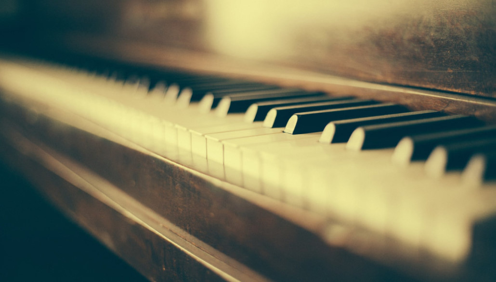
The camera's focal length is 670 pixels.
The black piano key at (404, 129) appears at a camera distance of 37 centimetres.
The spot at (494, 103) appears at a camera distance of 38 centimetres.
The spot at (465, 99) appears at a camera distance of 40 centimetres.
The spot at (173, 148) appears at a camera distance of 45 centimetres.
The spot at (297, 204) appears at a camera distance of 34 centimetres.
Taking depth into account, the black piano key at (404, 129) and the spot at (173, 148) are 16 centimetres apart.
